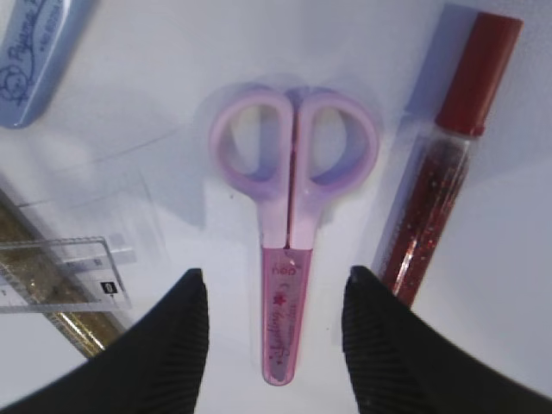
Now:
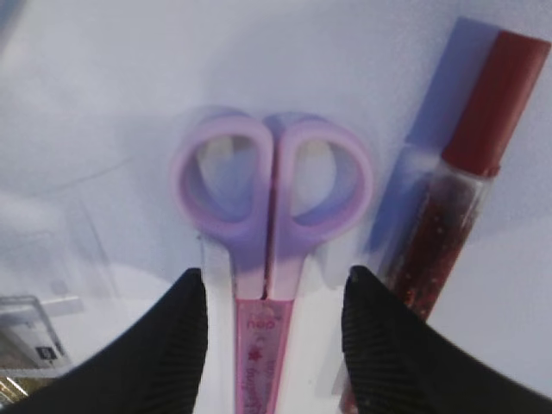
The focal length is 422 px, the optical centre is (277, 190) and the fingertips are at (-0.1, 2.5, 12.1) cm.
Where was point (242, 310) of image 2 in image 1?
[268, 257]
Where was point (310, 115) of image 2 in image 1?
[325, 87]
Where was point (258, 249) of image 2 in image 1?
[281, 205]
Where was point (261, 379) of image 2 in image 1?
[285, 323]
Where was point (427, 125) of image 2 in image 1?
[422, 96]
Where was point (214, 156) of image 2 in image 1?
[245, 123]
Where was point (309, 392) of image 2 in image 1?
[326, 339]
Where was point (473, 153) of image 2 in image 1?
[461, 117]
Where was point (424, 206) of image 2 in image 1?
[421, 165]
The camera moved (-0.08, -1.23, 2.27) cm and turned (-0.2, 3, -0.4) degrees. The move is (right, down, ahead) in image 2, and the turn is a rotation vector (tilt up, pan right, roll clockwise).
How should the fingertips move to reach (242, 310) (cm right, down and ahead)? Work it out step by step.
In image 1: (268, 257)
Lens distortion: small
Without the rotation = (268, 257) rotated by (0.2, -3, 0.4) degrees = (245, 256)
Shift in y = 256 - 310 = -54 px
Pixels from centre = 256 - 190 = 66 px
Depth = (focal length * move down - pixels from centre * move ahead) / shift = (422 * (-1.23) - 66 * 2.27) / (-54) = (-519.06 - 149.82) / (-54) = -668.88 / (-54) = 12.4 cm
Right of the camera = (x - centre x) * depth / focal length = (242 - 277) * 12.4 / 422 = -1.0 cm
Down from the camera = (y - centre y) * depth / focal length = (310 - 190) * 12.4 / 422 = 3.5 cm
From the fingertips = (right, down, depth) - fingertips = (-1.0, 3.5, 12.4) - (-0.1, 2.5, 12.1) = (-0.9, 1.0, 0.3) cm
Between the fingers? yes
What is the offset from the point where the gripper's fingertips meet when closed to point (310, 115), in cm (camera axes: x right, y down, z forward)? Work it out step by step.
In image 1: (325, 87)
Lens distortion: small
Without the rotation = (325, 87) rotated by (0.2, -3, 0.4) degrees = (303, 86)
Shift in y = 86 - 115 = -29 px
Pixels from centre = 86 - 190 = -104 px
Depth = (focal length * move down - pixels from centre * move ahead) / shift = (422 * (-1.23) - (-104) * 2.27) / (-29) = (-519.06 - (-236.08)) / (-29) = -282.98 / (-29) = 9.8 cm
Right of the camera = (x - centre x) * depth / focal length = (310 - 277) * 9.8 / 422 = 0.8 cm
Down from the camera = (y - centre y) * depth / focal length = (115 - 190) * 9.8 / 422 = -1.7 cm
From the fingertips = (right, down, depth) - fingertips = (0.8, -1.7, 9.8) - (-0.1, 2.5, 12.1) = (0.9, -4.2, -2.3) cm
Between the fingers? no
